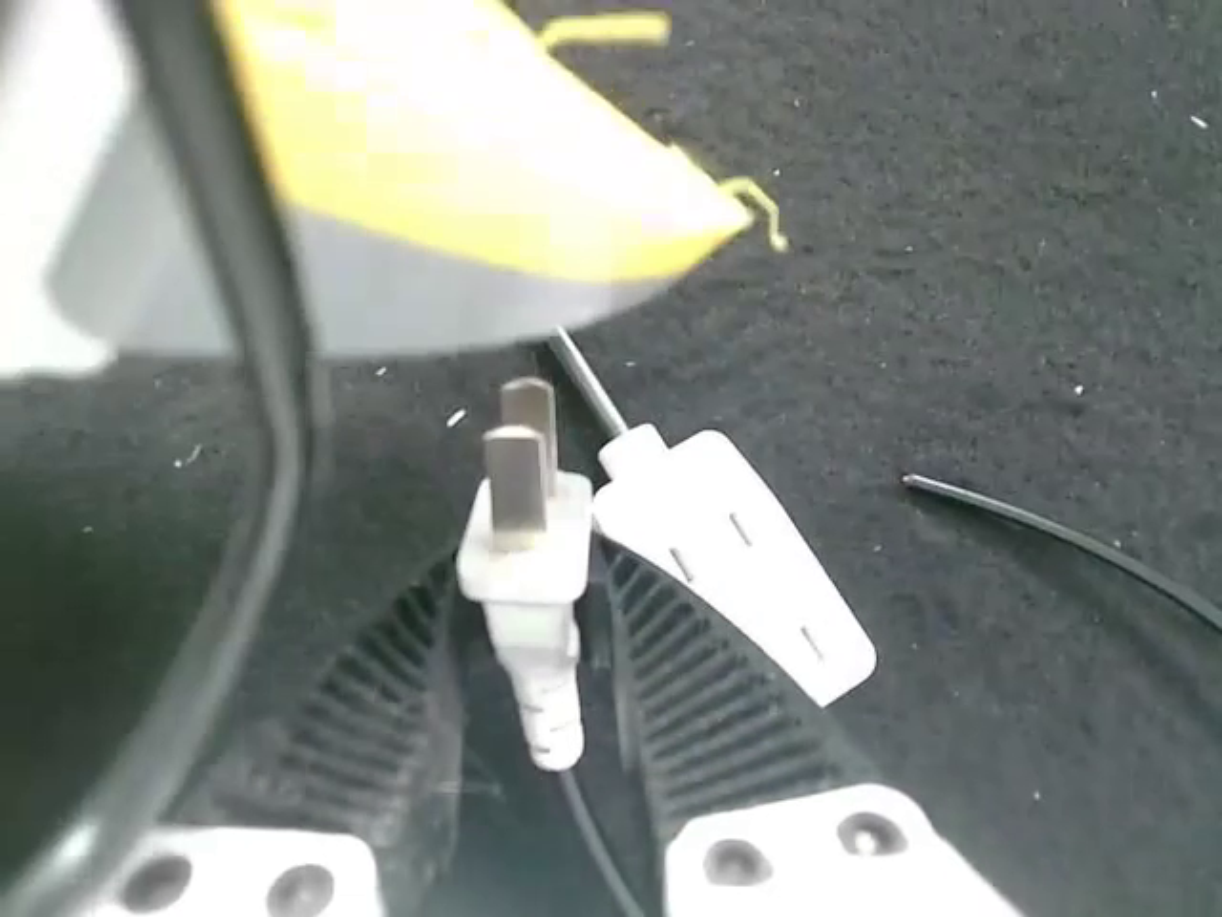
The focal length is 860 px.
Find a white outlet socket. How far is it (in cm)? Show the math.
Position in the image: (745, 562)
Edge pixels: (610, 443), (875, 652)
Span in the image = √((875 − 610)² + (652 − 443)²) = 337 px
Real span ≈ 5.8 cm
Distance from the camera = focal length × real span / span in the image = 860 × 5.8 / 337 = 14.8 cm
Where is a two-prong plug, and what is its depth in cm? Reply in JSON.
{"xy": [520, 554], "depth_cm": 11.0}
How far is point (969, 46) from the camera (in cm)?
20.4
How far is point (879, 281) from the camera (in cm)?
18.3
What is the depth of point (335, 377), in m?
0.16
